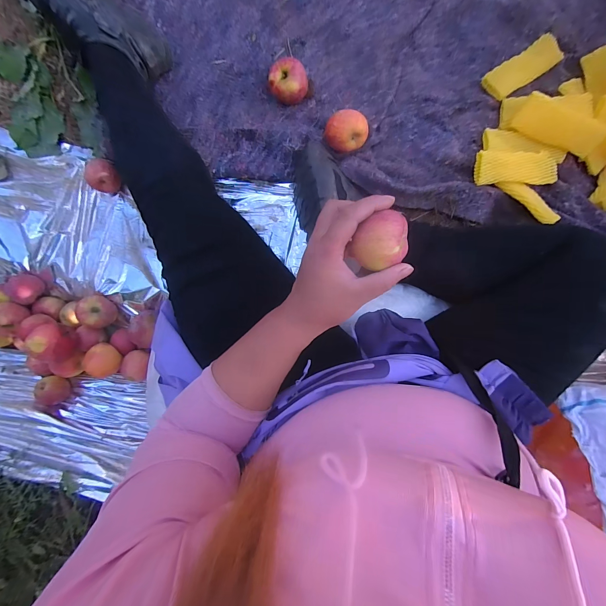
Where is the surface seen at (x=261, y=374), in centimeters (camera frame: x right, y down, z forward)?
(-5.0, 8.9, 37.0)

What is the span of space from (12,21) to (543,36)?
1.145 m

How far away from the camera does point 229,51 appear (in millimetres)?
678

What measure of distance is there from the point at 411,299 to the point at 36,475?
84.8 centimetres

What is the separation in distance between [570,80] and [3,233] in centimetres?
129.6

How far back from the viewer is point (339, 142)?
0.616 m

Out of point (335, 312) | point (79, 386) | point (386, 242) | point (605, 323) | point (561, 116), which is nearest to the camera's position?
point (386, 242)

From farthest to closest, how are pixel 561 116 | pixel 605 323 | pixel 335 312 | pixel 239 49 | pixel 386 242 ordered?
pixel 239 49, pixel 561 116, pixel 605 323, pixel 335 312, pixel 386 242

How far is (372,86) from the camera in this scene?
2.127 ft

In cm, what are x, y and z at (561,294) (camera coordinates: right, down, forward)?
(38.9, -1.2, 45.3)

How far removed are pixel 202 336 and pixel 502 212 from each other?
2.046 feet

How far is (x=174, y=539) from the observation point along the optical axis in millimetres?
191

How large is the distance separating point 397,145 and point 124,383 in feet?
2.719

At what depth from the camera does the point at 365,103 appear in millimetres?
654

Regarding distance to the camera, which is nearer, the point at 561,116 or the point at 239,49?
the point at 561,116

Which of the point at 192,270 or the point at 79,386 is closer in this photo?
the point at 192,270

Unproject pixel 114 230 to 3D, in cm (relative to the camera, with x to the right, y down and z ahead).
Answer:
(-43.2, -16.5, 70.8)

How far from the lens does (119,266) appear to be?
0.711 m

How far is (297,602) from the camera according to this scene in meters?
0.161

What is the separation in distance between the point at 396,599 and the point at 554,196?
0.749 meters

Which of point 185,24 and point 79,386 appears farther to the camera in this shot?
point 79,386

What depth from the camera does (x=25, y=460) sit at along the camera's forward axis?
645mm

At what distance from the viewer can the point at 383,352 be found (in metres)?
0.432
